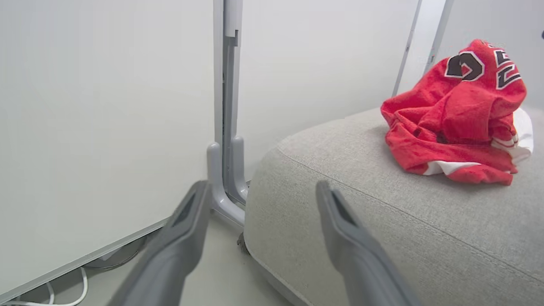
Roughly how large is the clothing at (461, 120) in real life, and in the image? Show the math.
Real size: about 19.1 cm
Opposite edges: (426, 72), (509, 184)
Size in the image = sqrt((509 - 426)^2 + (184 - 72)^2) = 139 px
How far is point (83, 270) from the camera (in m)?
0.608
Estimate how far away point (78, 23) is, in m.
0.411
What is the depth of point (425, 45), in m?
1.174
